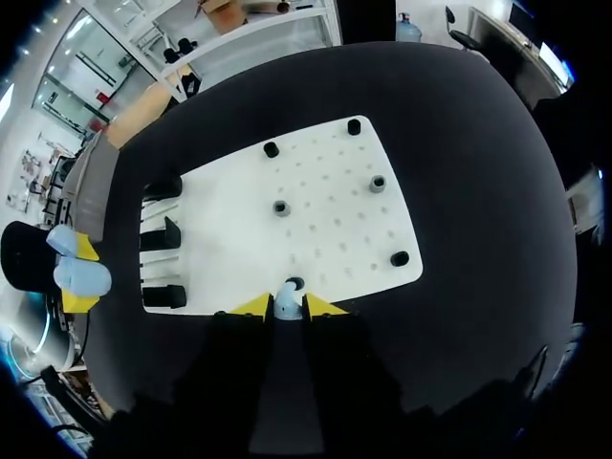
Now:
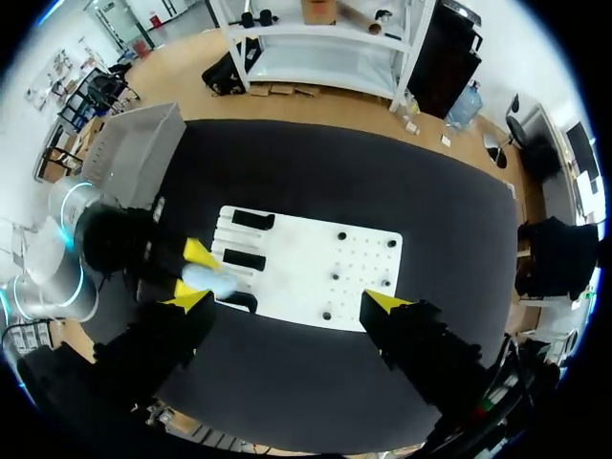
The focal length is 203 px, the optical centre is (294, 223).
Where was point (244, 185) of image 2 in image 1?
[161, 164]
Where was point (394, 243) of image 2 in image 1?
[358, 125]
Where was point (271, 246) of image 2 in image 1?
[188, 210]
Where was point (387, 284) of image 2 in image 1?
[380, 184]
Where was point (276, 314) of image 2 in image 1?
[217, 304]
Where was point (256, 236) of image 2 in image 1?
[174, 208]
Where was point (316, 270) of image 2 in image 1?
[254, 212]
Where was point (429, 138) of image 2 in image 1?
hidden
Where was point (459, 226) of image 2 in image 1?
[443, 90]
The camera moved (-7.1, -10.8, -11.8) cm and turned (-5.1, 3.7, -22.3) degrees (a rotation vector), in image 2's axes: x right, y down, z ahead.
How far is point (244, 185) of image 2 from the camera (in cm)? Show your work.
In image 1: (161, 164)
Lens distortion: too large to triangulate
Estimated depth ≈ 33.3 cm
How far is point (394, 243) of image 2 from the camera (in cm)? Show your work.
In image 1: (358, 125)
Lens distortion: too large to triangulate
Estimated depth ≈ 27.6 cm
